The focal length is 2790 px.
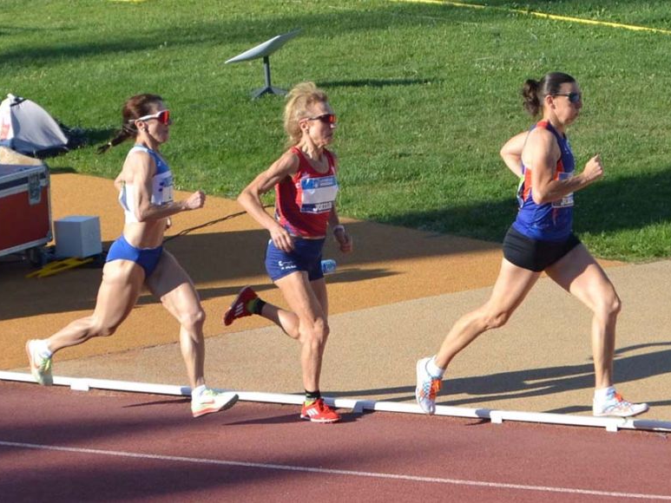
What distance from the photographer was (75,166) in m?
34.7

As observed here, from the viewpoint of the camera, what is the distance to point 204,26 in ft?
179

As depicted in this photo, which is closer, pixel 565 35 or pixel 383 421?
pixel 383 421

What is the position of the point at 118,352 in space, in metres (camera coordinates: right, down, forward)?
(-1.45, 0.68, 18.65)

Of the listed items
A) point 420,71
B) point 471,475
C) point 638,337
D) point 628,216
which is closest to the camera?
point 471,475

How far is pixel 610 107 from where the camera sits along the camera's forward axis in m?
37.6

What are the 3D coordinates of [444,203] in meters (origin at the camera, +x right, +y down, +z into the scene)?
(1.12, -0.50, 28.82)

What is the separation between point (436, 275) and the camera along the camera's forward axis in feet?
75.2

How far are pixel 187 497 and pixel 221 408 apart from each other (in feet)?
6.97

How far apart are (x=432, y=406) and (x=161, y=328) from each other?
4.78 meters

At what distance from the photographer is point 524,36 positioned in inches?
1868

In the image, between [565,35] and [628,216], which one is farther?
[565,35]

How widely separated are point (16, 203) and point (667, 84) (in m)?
18.1

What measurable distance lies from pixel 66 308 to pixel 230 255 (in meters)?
3.69

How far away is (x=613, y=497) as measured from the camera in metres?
12.9

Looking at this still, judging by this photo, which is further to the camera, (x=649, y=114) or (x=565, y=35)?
(x=565, y=35)

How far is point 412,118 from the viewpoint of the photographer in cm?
3759

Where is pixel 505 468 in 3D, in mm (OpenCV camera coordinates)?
(839, 1072, 13724)

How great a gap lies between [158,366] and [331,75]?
1025 inches

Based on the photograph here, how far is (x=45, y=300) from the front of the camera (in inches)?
858

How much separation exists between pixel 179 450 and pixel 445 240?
11.6 metres

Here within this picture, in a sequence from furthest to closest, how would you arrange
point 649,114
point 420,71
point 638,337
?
point 420,71, point 649,114, point 638,337

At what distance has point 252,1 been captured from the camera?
194ft
